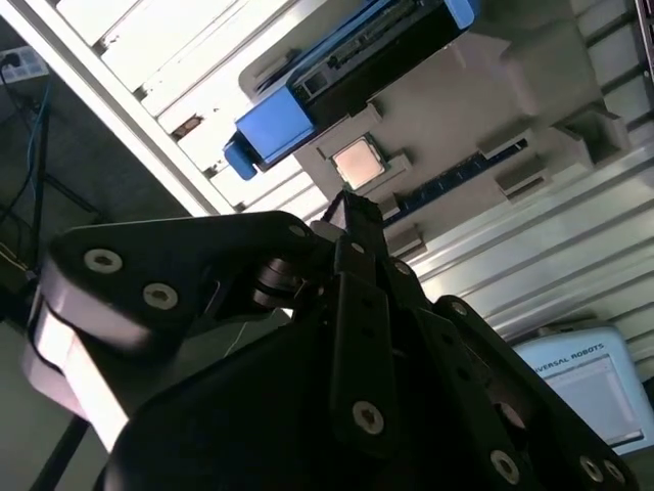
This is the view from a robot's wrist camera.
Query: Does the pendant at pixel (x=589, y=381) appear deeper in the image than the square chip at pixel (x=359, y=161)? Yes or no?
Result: yes
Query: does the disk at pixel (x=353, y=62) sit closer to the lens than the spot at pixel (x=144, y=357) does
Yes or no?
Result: no
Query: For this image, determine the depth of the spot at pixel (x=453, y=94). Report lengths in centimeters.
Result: The spot at pixel (x=453, y=94) sits about 30.0 centimeters away.
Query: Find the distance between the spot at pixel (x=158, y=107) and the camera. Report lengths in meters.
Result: About 0.321 meters.
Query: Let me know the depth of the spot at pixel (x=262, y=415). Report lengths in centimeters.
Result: Close to 6.5 centimeters.
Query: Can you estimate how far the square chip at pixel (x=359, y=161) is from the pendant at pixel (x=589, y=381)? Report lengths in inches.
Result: I get 13.5 inches.
